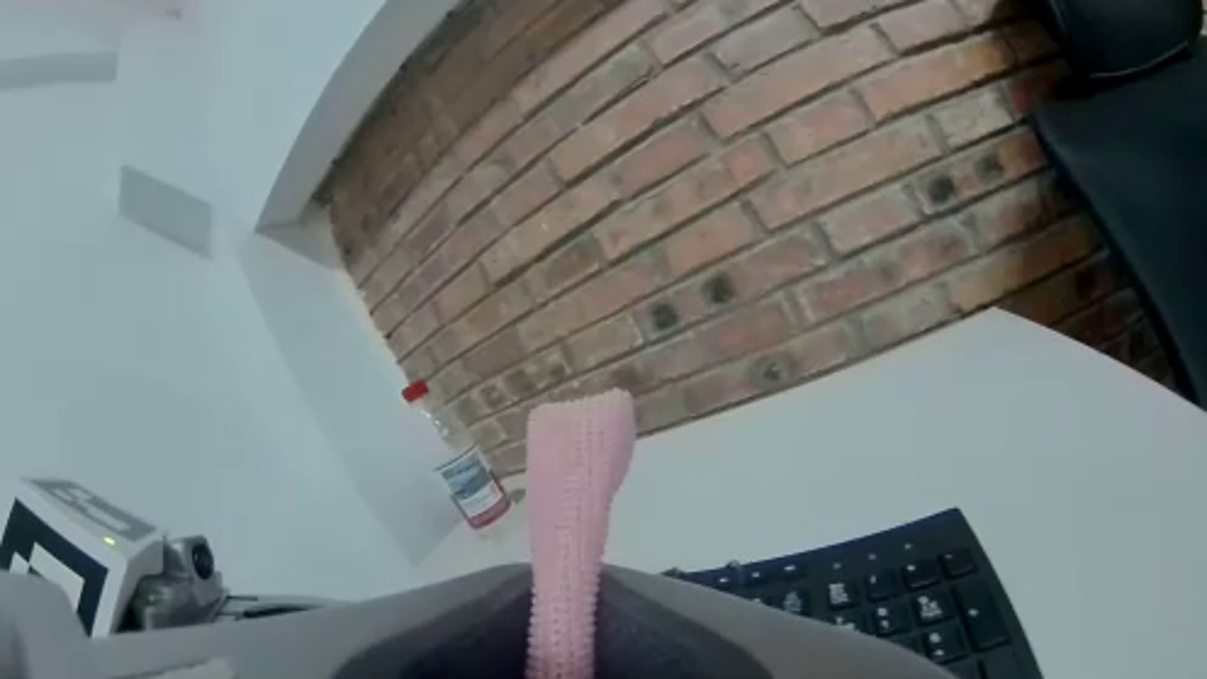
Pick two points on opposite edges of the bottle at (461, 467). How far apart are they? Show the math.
Actual size ≈ 18.8 cm
Edge pixels: (411, 386), (493, 519)
Size in pixels = √((493 - 411)² + (519 - 386)²) = 156 px
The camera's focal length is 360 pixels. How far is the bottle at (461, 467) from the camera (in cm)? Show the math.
Depth = focal length × actual size / size in pixels = 360 × 18.8 / 156 = 43.4 cm
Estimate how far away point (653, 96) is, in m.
0.362
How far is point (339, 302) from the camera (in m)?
0.654
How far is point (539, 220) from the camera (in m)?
0.479
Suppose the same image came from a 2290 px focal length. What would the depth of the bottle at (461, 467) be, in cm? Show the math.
Depth = focal length × actual size / size in pixels = 2290 × 18.8 / 156 = 276.0 cm
